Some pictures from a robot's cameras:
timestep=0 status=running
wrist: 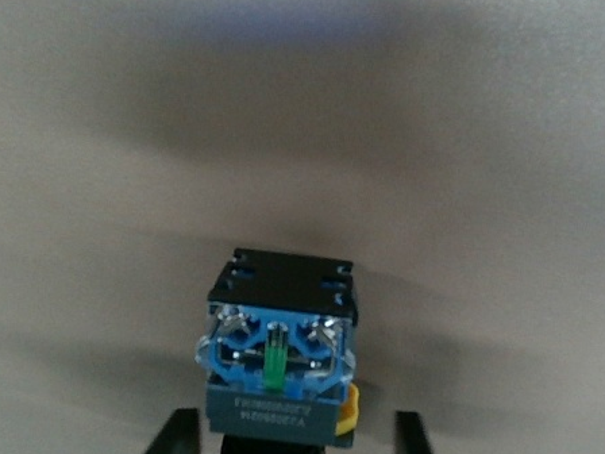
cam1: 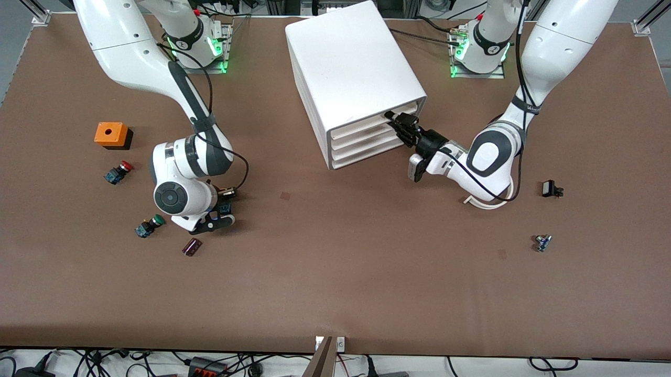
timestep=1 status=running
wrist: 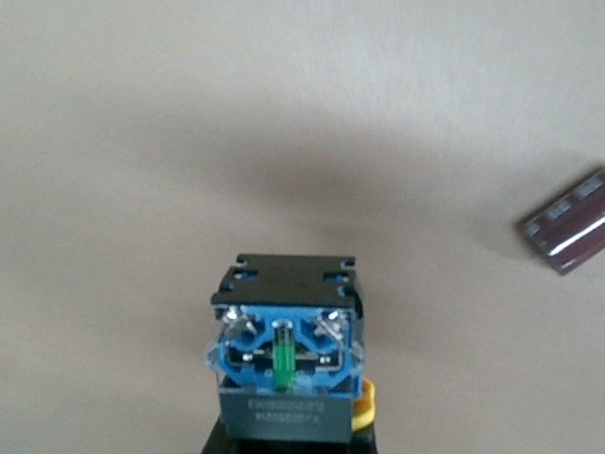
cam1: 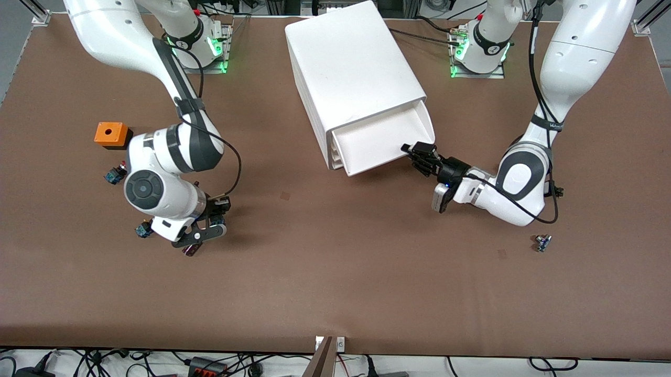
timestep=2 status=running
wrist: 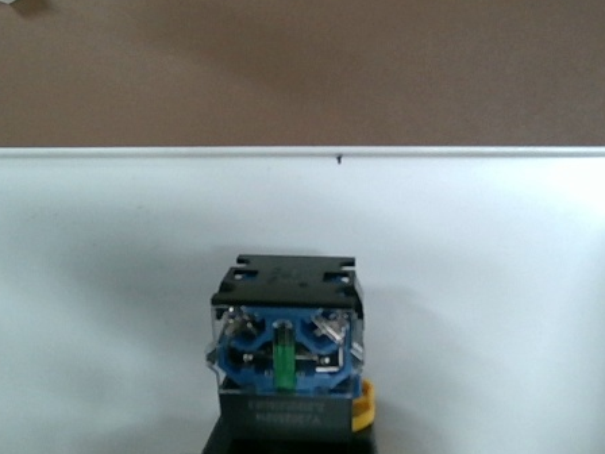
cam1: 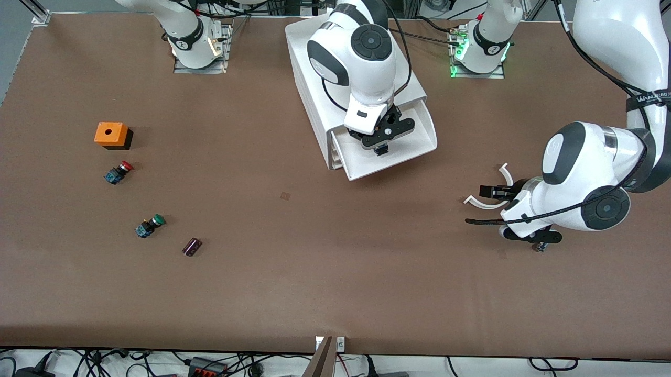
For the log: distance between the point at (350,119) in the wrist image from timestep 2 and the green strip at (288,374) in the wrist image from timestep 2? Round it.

Taking depth into account, the point at (350,119) in the wrist image from timestep 2 and the green strip at (288,374) in the wrist image from timestep 2 are 27 centimetres apart.

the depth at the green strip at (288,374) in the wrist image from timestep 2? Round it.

Measured from the camera, the green strip at (288,374) in the wrist image from timestep 2 is 13 centimetres away.

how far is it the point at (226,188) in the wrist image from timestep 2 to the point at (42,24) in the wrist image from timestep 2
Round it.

Taking depth into account, the point at (226,188) in the wrist image from timestep 2 and the point at (42,24) in the wrist image from timestep 2 are 32 centimetres apart.

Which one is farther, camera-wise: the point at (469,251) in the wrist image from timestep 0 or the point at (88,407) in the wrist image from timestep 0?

Out of the point at (469,251) in the wrist image from timestep 0 and the point at (88,407) in the wrist image from timestep 0, the one further from the camera is the point at (88,407) in the wrist image from timestep 0.

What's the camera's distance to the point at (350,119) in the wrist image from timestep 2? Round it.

The point at (350,119) in the wrist image from timestep 2 sits 37 centimetres from the camera.

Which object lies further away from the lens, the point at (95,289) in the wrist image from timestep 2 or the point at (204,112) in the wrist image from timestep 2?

In terms of distance to the camera, between the point at (95,289) in the wrist image from timestep 2 and the point at (204,112) in the wrist image from timestep 2 the larger belongs to the point at (204,112) in the wrist image from timestep 2.

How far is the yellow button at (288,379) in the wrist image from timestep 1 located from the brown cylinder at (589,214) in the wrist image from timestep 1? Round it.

A string stretched from the yellow button at (288,379) in the wrist image from timestep 1 to the brown cylinder at (589,214) in the wrist image from timestep 1 would measure 17 centimetres.

